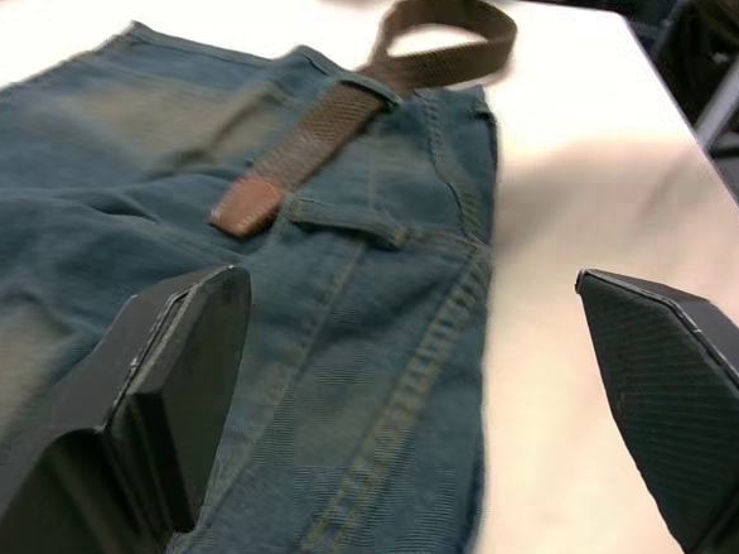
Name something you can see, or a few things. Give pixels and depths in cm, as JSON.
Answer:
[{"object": "braided belt", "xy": [337, 114], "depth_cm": 33.6}]

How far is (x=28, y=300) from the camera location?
227 millimetres

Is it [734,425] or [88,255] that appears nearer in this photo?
[734,425]

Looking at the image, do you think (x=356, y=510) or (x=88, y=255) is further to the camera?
(x=88, y=255)

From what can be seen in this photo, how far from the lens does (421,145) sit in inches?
12.51

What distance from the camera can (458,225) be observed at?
0.886 ft

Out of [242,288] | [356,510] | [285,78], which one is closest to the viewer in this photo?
[242,288]

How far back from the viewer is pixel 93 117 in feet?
1.23

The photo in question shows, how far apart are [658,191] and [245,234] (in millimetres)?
288

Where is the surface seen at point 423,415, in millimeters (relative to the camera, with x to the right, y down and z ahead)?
(21, 55, 196)

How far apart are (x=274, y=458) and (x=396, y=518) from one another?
0.159ft

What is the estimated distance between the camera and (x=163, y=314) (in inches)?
2.79

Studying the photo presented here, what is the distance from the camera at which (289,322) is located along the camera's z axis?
221 mm

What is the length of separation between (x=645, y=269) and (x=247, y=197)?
23.1cm

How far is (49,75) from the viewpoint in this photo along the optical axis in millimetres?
425

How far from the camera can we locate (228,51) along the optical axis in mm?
477

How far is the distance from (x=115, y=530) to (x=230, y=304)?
1.53 inches

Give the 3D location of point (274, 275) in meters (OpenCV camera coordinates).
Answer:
(-0.045, -0.001, 0.237)
